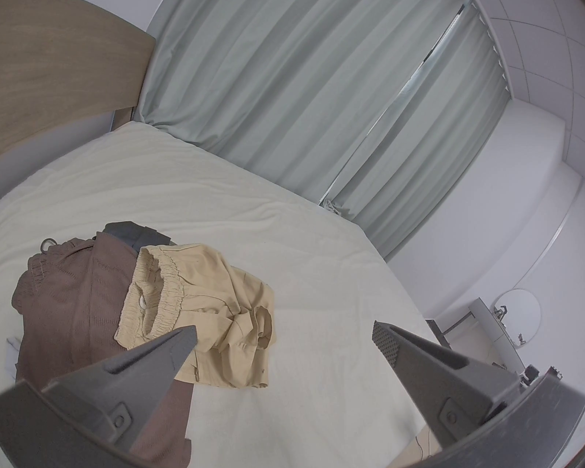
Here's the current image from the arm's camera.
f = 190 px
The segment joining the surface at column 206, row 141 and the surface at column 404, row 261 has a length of 2.366 meters.
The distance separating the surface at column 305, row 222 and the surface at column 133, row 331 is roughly 0.928 meters.
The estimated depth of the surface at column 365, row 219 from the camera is 1.805 meters.
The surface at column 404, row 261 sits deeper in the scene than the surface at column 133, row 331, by 1.938 meters.
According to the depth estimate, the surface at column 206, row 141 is 0.997 meters from the camera.
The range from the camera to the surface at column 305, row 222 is 1.052 meters.
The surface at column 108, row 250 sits 0.239 meters from the camera.
